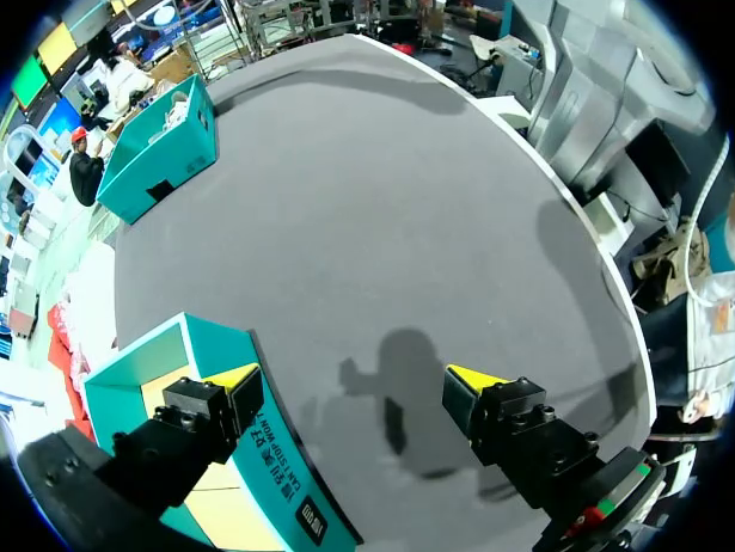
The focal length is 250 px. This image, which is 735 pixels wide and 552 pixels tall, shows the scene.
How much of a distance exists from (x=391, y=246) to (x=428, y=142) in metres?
0.239

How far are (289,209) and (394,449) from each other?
1.278 ft

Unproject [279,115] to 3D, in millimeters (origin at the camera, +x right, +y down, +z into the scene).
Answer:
(-210, -386, 490)

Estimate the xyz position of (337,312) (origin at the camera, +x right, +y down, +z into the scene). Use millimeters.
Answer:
(-40, 48, 332)

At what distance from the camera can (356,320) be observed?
32.7 centimetres

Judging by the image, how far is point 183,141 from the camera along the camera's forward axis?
0.358 meters

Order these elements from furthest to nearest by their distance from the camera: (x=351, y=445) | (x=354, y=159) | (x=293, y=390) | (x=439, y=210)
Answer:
(x=354, y=159) → (x=439, y=210) → (x=293, y=390) → (x=351, y=445)

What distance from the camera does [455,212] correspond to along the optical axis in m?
0.372

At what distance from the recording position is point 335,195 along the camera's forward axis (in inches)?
15.52

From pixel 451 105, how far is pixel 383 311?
0.502m

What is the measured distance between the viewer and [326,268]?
0.353m

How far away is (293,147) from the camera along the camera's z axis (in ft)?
1.450

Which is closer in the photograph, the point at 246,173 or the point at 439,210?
the point at 439,210

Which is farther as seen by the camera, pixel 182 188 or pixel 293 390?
pixel 182 188

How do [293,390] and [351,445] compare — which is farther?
[293,390]

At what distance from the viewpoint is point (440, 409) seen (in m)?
0.282

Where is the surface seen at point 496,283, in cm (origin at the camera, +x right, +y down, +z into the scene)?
(18.6, 1.1, 33.1)

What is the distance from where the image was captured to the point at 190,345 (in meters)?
0.184

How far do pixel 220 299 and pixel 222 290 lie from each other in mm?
14

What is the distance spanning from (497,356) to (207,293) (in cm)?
44.7

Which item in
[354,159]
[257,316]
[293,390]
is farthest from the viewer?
[354,159]

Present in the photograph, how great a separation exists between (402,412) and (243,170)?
1.667ft

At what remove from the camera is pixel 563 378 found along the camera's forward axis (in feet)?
0.903
